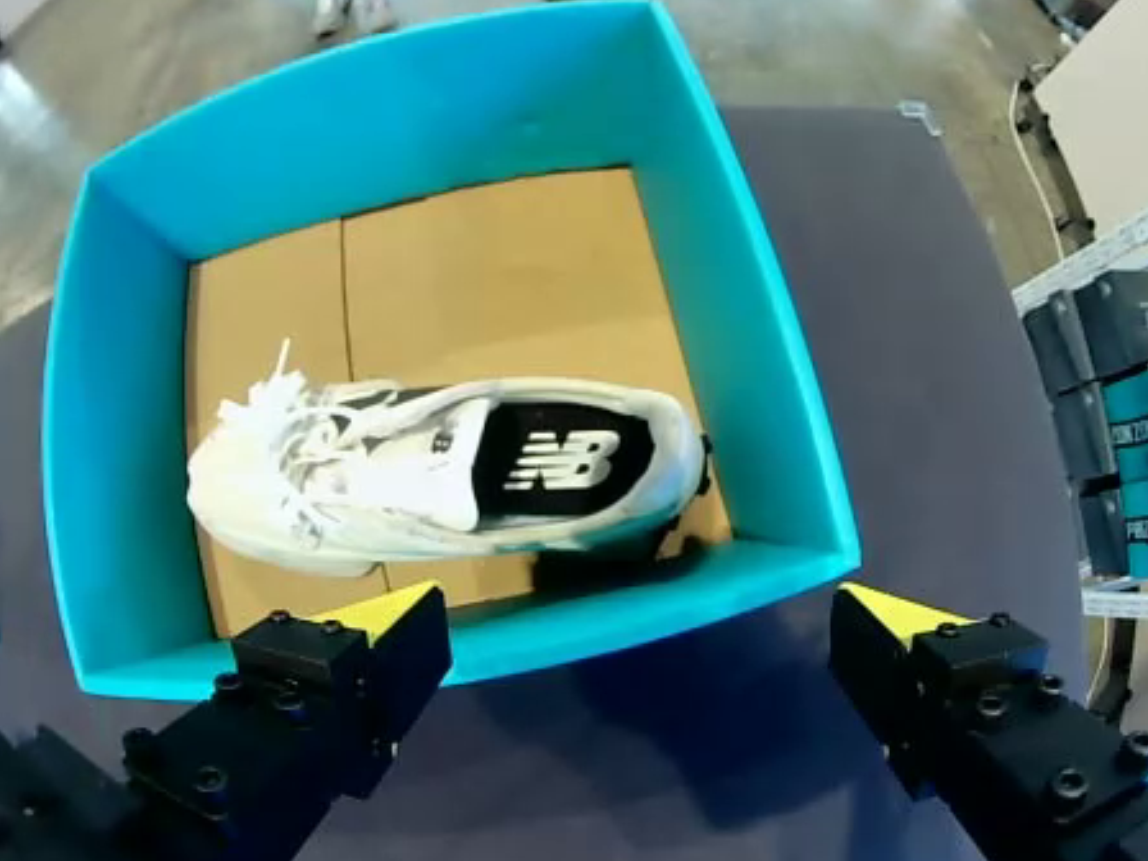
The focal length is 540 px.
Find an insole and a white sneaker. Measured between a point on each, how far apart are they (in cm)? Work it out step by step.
Insole: pixel (536, 439), depth ~ 22.1 cm
White sneaker: pixel (377, 11), depth ~ 126.8 cm
Difference in the image plane ~ 151.6 cm
Depth difference = 126.8 - 22.1 = 104.7 cm
Straight-line distance = sqrt(difference in the image plane**2 + depth difference**2) = sqrt(151.6**2 + 104.7**2) = 184.2 cm
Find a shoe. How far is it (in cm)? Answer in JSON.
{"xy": [331, 483], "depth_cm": 20.4}
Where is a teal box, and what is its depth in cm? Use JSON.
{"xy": [588, 85], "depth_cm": 28.3}
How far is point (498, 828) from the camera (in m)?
0.255
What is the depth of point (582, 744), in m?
0.278
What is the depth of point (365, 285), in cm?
31.9
